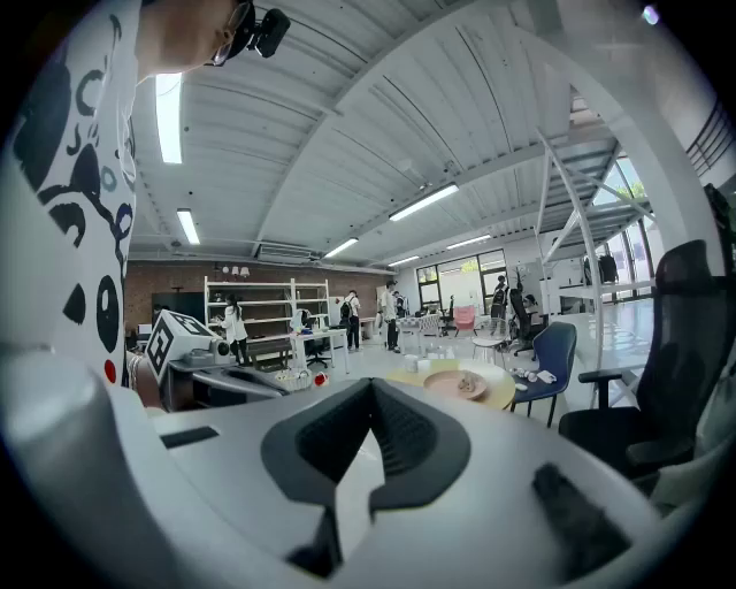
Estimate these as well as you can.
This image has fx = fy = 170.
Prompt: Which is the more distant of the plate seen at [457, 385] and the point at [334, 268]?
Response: the point at [334, 268]

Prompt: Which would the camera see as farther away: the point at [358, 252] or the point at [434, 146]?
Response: the point at [358, 252]

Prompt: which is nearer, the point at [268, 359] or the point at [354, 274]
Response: the point at [268, 359]

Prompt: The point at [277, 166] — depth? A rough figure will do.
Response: ~1.8 m

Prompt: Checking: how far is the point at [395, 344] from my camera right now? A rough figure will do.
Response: ~4.3 m

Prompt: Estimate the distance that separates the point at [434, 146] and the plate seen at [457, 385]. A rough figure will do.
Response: ~2.6 m

